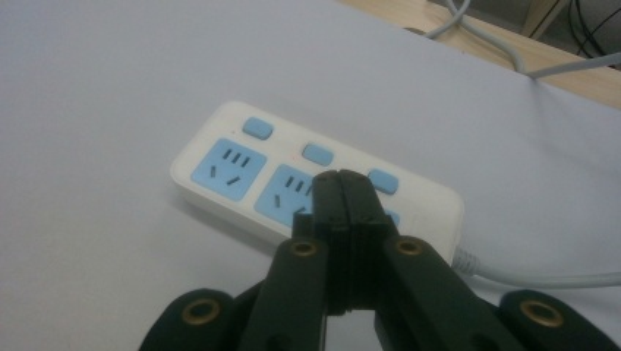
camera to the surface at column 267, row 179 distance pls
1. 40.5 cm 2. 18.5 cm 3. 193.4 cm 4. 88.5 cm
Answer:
2.
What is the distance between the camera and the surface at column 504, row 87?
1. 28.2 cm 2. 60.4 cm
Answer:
1.
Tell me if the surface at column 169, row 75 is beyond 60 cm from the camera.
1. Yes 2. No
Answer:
2.
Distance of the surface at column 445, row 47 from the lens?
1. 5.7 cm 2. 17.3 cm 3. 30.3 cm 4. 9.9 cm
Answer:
3.
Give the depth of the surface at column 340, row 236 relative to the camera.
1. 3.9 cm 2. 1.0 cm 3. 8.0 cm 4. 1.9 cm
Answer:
3.
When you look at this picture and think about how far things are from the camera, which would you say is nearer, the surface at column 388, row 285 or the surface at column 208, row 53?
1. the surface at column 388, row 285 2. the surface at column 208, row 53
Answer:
1.
